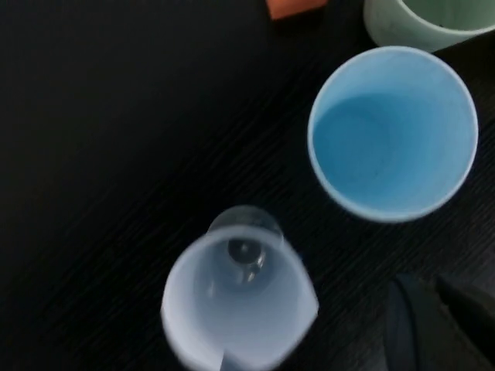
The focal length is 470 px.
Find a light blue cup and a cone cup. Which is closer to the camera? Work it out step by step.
Light blue cup: at (394, 131), depth ≈ 29.8 cm
Cone cup: at (236, 310), depth ≈ 23.5 cm
Depths: 23.5 < 29.8
Closer to the camera: cone cup
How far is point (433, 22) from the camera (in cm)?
30.5
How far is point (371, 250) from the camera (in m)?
0.305
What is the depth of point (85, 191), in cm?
31.2
